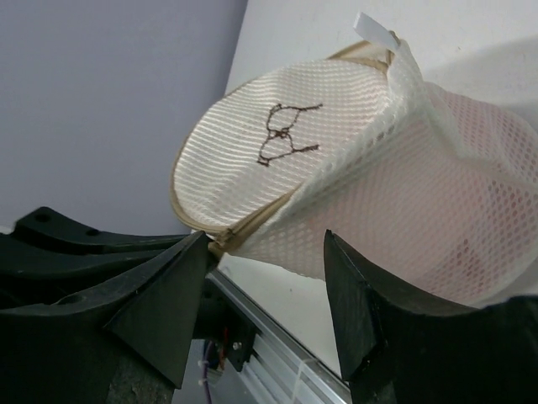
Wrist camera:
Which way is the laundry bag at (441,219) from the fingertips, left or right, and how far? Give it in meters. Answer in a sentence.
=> That's 0.100 metres to the right.
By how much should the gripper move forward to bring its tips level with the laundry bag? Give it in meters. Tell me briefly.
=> 0.031 metres ahead.
